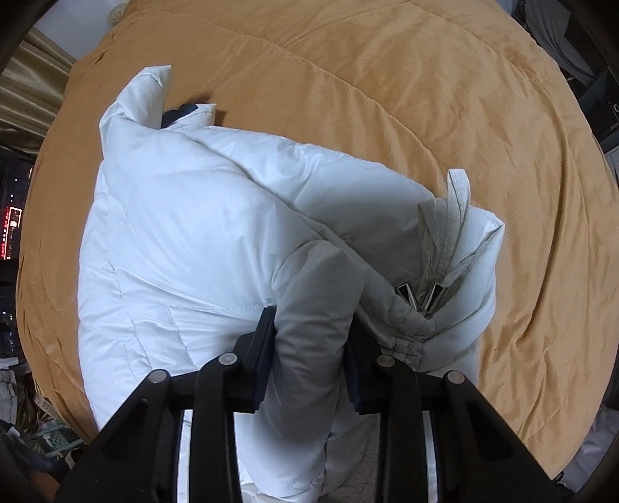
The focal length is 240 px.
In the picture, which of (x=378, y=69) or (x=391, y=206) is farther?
(x=378, y=69)

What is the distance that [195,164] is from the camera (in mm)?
152

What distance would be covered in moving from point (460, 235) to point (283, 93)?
0.721 feet

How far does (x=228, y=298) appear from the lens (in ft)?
0.46

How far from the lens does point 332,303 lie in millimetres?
101

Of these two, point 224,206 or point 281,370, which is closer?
point 281,370

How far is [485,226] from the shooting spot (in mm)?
125

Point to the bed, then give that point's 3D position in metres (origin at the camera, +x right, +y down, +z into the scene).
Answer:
(425,96), at (0.122, -0.166, 0.185)

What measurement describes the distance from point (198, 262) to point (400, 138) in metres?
0.20

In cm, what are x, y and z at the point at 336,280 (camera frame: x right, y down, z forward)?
(1.2, 1.1, 10.5)

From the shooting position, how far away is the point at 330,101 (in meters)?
0.20

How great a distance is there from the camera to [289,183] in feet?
0.51

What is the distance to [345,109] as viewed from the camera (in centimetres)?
19.8

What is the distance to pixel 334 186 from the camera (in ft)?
0.50

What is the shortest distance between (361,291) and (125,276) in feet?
0.63

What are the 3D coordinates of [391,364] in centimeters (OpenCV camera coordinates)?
(3.1, 4.0, 7.8)

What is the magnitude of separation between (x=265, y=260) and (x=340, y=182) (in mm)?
73
